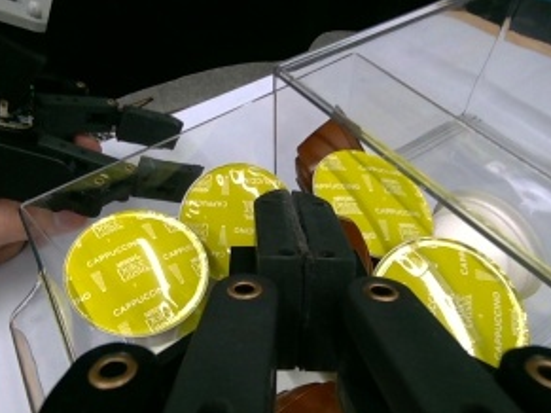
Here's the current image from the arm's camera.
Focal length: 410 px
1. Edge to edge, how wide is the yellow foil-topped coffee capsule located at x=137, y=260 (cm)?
~5.1 cm
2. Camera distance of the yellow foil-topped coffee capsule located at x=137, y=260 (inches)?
~6.1 in
